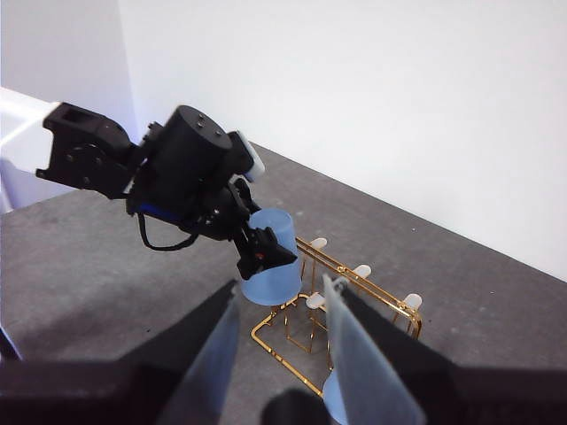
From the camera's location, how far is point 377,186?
97.6 centimetres

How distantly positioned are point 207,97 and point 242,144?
2.925 feet

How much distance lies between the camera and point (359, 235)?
0.852 metres

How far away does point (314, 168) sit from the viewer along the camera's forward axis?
1.085 metres

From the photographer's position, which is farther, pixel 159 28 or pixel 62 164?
pixel 159 28

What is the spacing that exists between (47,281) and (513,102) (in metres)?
0.867

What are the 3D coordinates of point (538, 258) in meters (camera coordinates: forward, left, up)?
(0.799, -0.493, -0.095)

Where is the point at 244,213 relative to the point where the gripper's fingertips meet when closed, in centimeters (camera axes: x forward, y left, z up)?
(29.2, 4.9, 2.3)

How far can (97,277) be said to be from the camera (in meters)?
0.701

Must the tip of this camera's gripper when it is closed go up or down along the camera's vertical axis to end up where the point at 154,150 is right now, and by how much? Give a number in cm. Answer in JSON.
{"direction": "up", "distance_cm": 8.1}

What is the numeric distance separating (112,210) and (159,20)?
0.658 meters

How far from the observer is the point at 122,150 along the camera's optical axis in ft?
1.183

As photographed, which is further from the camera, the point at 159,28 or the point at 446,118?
the point at 159,28

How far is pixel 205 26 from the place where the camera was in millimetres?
1094

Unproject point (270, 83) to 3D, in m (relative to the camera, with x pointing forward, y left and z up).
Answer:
(1.047, 0.052, 0.334)

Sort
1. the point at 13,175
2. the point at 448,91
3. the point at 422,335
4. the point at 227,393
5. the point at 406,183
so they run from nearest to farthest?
1. the point at 227,393
2. the point at 422,335
3. the point at 448,91
4. the point at 406,183
5. the point at 13,175

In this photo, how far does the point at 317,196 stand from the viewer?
0.975 meters

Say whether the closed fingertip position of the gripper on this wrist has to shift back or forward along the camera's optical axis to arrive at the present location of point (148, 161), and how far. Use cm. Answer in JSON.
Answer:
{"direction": "forward", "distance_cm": 23.6}

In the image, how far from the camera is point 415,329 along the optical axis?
1.554ft

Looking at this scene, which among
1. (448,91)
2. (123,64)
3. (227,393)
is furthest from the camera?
(123,64)

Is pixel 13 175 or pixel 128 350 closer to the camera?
pixel 128 350

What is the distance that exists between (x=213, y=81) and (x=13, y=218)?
0.634 metres

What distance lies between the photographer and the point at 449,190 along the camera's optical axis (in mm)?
861

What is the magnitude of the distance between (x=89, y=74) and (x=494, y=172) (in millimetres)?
1185

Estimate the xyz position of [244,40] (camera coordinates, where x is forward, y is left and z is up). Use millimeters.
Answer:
(1033, 117, 441)

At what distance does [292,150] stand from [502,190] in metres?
0.533

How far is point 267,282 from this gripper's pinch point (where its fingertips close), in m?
0.358
